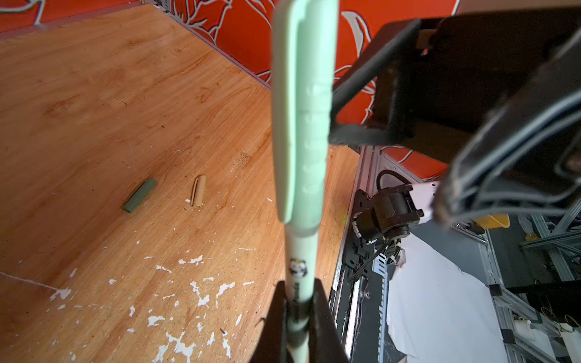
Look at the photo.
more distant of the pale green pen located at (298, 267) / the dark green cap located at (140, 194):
The dark green cap
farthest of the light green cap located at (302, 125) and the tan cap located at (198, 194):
The tan cap
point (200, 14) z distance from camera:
0.607 m
